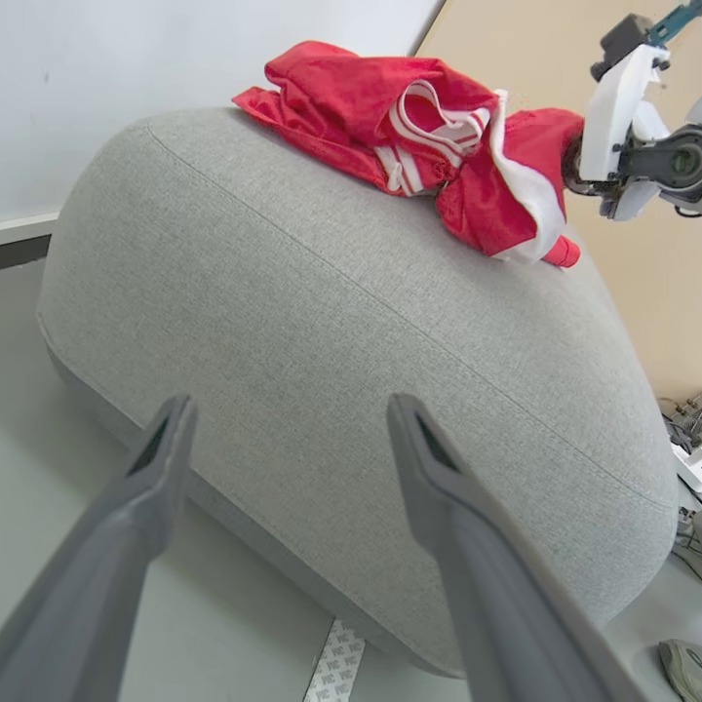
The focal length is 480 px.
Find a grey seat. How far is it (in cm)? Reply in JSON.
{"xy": [338, 370], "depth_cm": 33.3}
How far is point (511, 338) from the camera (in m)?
0.346
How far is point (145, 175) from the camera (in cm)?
35.3
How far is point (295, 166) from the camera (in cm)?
37.7
